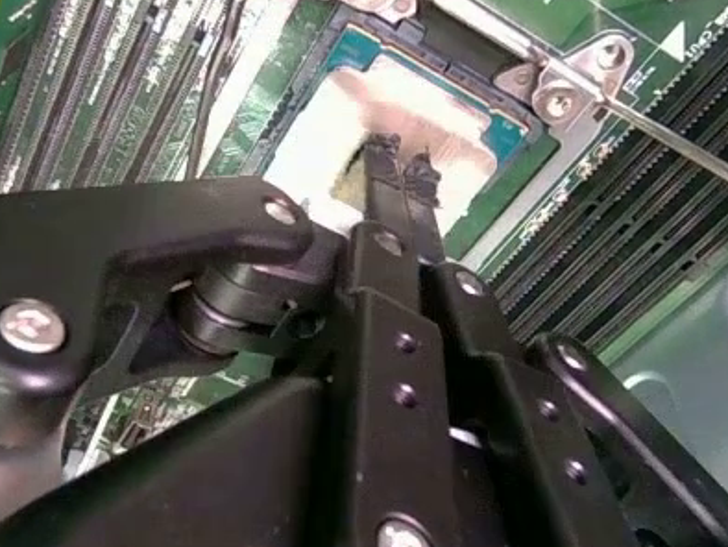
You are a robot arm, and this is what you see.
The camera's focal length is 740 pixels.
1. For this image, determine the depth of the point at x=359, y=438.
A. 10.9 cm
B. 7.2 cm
B. 7.2 cm
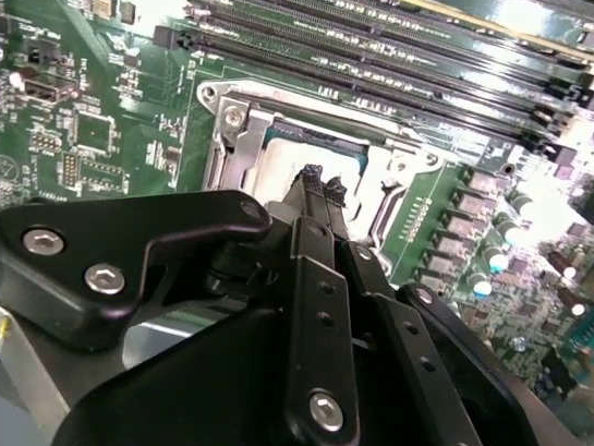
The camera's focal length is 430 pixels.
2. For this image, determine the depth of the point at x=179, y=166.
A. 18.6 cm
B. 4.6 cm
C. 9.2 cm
A. 18.6 cm
